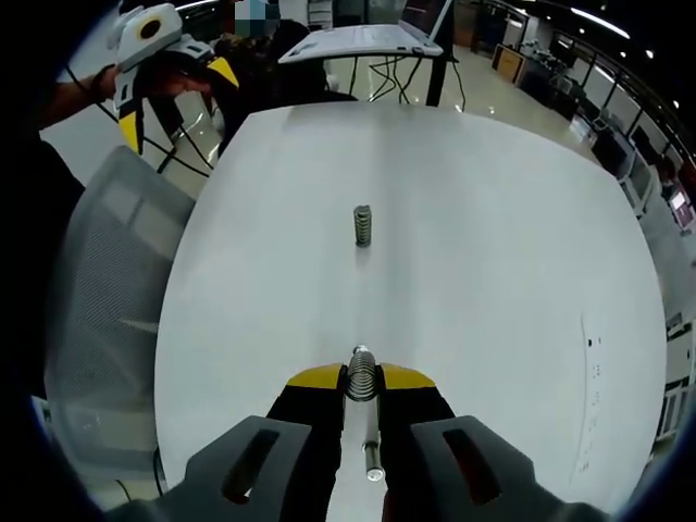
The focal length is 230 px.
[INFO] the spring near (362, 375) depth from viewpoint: 108 mm
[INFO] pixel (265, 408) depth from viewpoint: 175 mm
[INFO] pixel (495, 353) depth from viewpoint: 192 mm
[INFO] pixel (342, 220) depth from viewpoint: 259 mm
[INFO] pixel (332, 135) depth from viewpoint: 333 mm
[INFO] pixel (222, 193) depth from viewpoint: 287 mm
